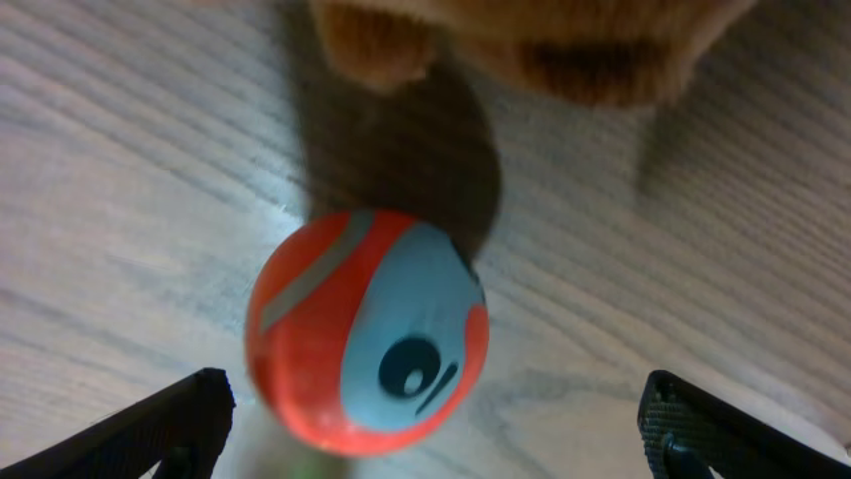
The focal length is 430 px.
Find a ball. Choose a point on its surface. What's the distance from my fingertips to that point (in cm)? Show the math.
Where the fingertips would meet: at (423, 393), depth ~ 9.5 cm
Ball: at (367, 321), depth ~ 8.0 cm
Ahead = object depth - fingertip depth = 8.0 - 9.5 = -1.5 cm
Right of the fingertips ~ -1.0 cm
Down from the fingertips ~ -1.9 cm
Straight-line distance = sqrt(ahead**2 + right**2 + down**2) = sqrt((-1.5)**2 + (-1.0)**2 + (-1.9)**2) = 2.6 cm
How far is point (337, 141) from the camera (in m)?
0.117
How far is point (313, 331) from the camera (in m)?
0.080
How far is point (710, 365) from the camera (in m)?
0.151
